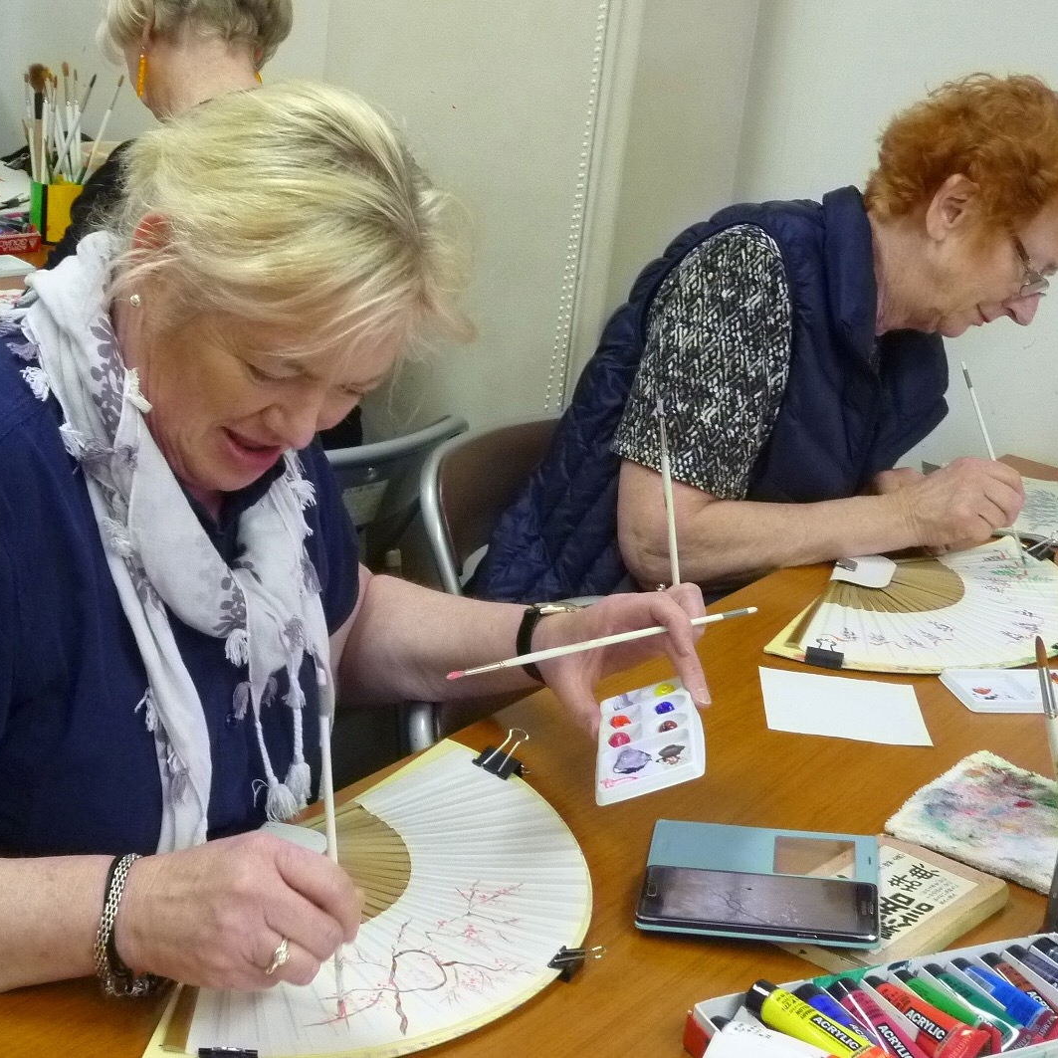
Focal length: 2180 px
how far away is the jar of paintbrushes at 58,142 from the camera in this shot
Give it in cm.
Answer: ~287.0 cm
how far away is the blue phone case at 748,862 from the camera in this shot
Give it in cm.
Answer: ~140.0 cm
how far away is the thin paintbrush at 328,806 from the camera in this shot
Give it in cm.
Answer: ~125.8 cm
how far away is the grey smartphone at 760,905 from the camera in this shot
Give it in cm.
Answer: ~135.0 cm
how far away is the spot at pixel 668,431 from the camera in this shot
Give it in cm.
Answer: ~196.1 cm
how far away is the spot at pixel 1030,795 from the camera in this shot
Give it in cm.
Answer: ~154.6 cm
